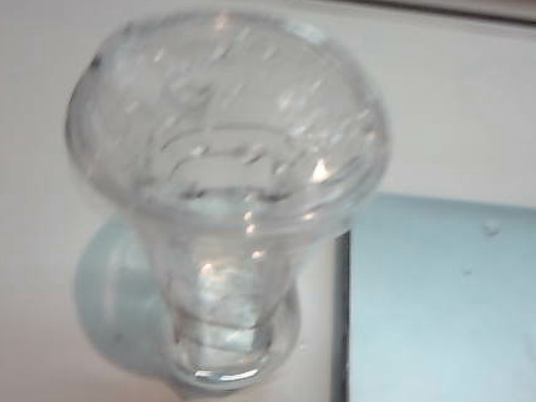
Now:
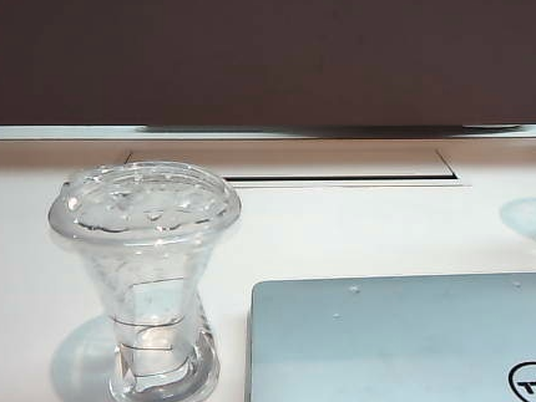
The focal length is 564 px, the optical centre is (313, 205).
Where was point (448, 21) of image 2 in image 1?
out of view
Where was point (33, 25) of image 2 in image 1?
out of view
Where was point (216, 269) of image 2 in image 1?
hidden
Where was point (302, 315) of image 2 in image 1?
[416, 257]
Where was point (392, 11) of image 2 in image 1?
out of view
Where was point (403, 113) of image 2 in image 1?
out of view
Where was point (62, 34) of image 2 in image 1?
out of view
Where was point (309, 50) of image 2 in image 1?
out of view
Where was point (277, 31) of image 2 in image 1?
out of view
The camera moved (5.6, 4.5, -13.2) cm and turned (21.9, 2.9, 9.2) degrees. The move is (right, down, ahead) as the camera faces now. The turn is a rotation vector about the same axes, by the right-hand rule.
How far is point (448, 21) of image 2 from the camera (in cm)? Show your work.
Same point in image 1: out of view, so can't triangulate
Estimated depth ≈ 69.3 cm
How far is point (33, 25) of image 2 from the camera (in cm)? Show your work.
Same point in image 1: out of view, so can't triangulate
Estimated depth ≈ 66.6 cm
